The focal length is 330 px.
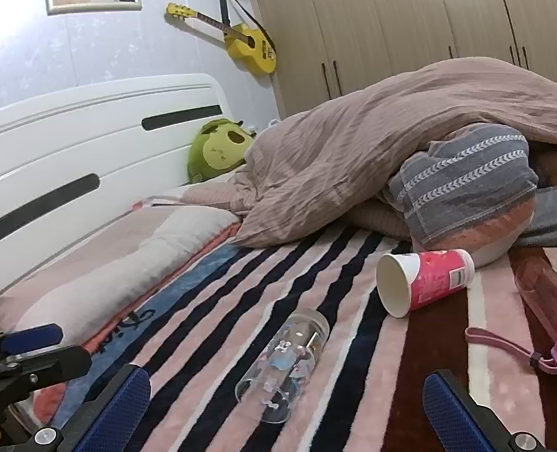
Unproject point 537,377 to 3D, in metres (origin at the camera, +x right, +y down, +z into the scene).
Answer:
(0.261, 0.139, 0.220)

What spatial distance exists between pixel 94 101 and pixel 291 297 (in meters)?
1.007

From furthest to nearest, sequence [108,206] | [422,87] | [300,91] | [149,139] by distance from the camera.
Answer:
1. [300,91]
2. [149,139]
3. [108,206]
4. [422,87]

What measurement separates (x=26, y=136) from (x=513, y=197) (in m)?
1.184

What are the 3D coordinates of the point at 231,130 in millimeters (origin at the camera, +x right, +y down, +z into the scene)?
(-213, -435, 1422)

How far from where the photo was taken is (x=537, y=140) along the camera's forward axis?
0.493m

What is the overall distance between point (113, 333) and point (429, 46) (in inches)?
85.45

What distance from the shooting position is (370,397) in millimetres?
278

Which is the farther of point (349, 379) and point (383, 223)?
point (383, 223)

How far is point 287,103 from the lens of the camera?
7.504 ft

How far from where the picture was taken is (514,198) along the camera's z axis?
382 millimetres

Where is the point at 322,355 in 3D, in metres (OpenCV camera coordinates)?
(0.053, 0.154, 0.363)

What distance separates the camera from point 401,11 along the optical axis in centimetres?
164.7

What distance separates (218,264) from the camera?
69.7cm

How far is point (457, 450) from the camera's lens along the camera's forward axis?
0.230ft

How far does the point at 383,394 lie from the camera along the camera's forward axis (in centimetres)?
27.6

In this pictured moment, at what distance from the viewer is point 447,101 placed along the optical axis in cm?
54.1

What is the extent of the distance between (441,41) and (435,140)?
5.466 ft

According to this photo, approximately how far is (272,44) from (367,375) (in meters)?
2.339

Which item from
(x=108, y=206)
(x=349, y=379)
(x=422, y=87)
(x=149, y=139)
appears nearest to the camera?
(x=349, y=379)

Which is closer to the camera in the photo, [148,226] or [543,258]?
[543,258]

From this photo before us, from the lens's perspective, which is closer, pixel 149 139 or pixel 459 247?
pixel 459 247

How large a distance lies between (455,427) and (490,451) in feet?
0.065
